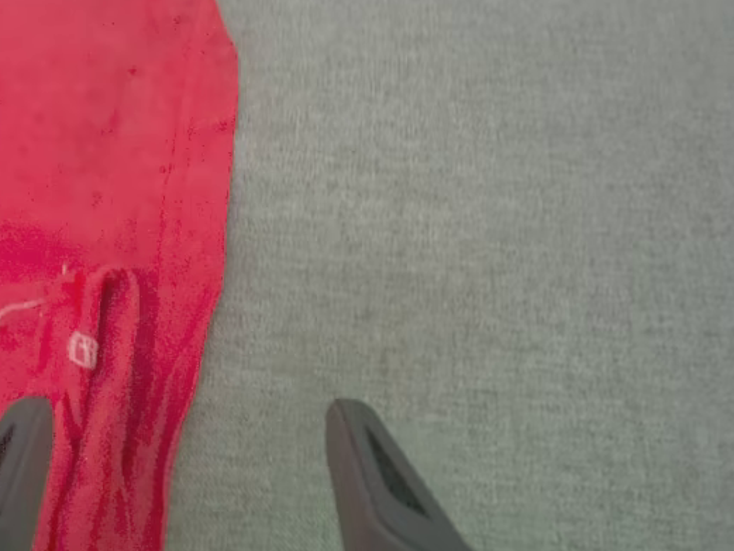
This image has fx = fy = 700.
The distance from the camera to pixel x=523, y=90 comes out to 0.239m.
The distance from the camera to pixel x=121, y=214 comes out to 0.185m.
The distance from the camera to pixel x=271, y=376 comes out to 0.176m.
The distance from the camera to pixel x=61, y=165 comes out to 0.190m.
The distance from the camera to pixel x=52, y=35 comes out to 0.208m.
